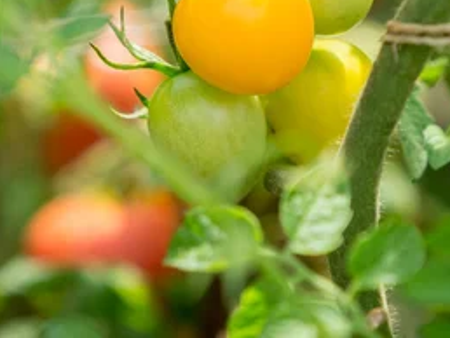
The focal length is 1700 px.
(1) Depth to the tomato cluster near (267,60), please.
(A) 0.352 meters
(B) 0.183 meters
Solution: A
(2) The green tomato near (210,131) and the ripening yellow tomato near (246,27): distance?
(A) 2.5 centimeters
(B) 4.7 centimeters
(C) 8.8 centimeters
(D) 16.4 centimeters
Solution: A
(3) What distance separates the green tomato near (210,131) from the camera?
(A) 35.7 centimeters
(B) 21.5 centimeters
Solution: A
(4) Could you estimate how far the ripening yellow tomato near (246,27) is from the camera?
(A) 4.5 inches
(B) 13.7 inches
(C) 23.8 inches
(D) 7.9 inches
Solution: B
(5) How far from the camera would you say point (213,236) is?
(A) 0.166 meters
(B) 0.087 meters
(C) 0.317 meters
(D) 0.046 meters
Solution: C
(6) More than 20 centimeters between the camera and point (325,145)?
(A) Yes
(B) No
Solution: A
